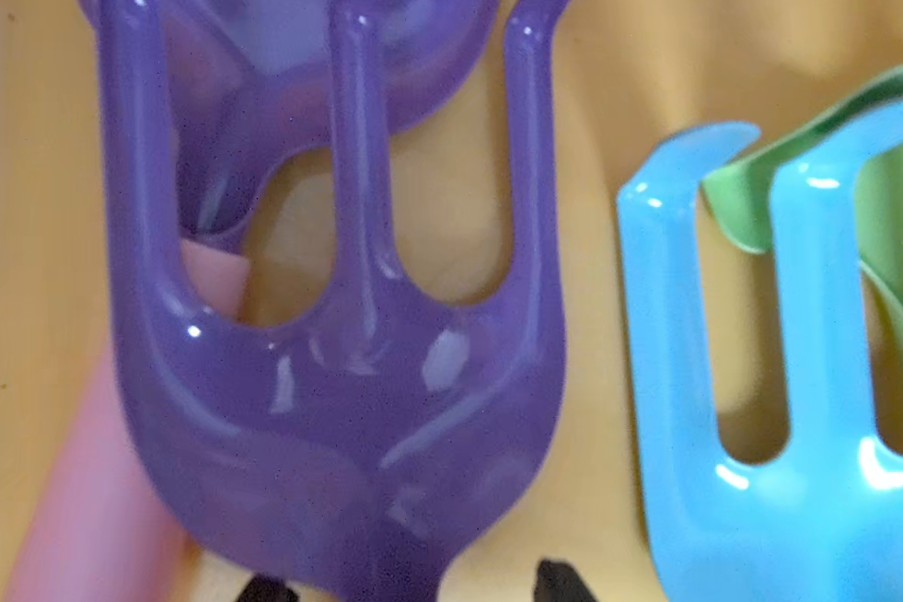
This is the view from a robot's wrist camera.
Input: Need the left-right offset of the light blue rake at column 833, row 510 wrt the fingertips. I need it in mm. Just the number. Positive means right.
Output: +73
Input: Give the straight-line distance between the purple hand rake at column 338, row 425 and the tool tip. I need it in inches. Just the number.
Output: 1.3
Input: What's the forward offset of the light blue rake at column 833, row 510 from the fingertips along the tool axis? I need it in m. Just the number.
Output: 0.014
